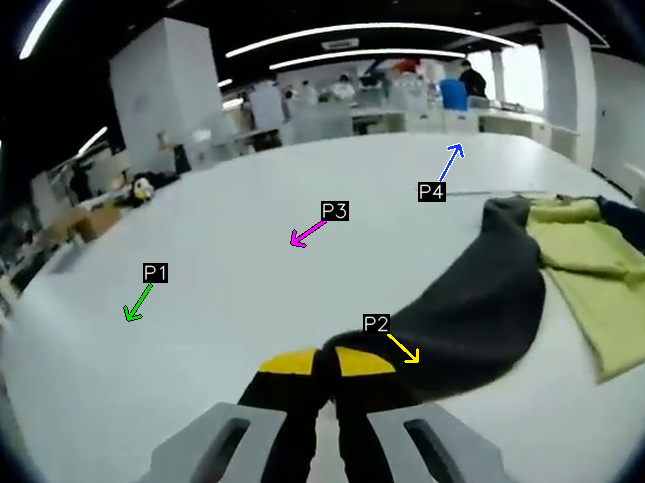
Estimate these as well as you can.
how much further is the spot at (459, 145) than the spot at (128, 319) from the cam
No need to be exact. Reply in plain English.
I'd say 40 centimeters.
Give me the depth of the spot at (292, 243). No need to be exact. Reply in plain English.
The depth is 31 centimeters.
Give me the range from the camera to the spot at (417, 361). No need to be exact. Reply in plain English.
I'd say 12 centimeters.
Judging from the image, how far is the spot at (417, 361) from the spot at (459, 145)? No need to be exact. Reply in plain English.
Best guess: 74 centimeters.
